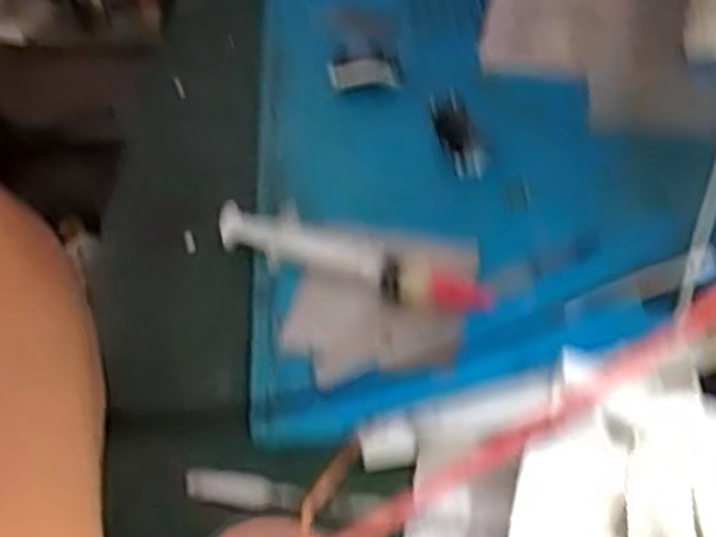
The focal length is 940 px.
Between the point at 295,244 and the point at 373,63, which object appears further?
the point at 373,63

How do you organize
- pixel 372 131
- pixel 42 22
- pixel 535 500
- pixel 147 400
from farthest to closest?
1. pixel 42 22
2. pixel 372 131
3. pixel 147 400
4. pixel 535 500

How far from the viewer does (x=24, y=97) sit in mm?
1042

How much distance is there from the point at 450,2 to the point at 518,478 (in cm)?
30.0

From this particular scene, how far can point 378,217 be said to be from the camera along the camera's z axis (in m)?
0.40

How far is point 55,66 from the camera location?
1006 mm

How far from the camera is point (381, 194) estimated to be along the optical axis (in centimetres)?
41.2

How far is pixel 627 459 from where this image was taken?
0.953 ft

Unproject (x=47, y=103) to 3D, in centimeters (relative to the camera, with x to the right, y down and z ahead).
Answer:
(-34.2, -18.1, 104.4)

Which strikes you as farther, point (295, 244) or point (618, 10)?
point (618, 10)

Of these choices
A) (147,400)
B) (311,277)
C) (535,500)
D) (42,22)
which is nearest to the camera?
(535,500)

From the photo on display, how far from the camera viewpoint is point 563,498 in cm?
29.8

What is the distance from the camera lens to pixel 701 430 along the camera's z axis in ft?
1.01

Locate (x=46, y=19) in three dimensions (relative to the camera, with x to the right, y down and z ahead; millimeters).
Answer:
(-326, -260, 990)

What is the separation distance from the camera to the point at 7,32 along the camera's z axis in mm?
979

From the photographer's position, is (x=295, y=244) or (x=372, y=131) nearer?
(x=295, y=244)

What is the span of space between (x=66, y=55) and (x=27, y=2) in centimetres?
7.6

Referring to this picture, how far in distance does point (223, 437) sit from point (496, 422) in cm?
9.3

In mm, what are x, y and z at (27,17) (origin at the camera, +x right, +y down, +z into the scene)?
(-348, -263, 998)

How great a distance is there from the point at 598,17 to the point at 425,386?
0.26 metres

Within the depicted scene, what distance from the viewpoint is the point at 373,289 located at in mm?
373

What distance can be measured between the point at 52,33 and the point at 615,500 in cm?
85.2
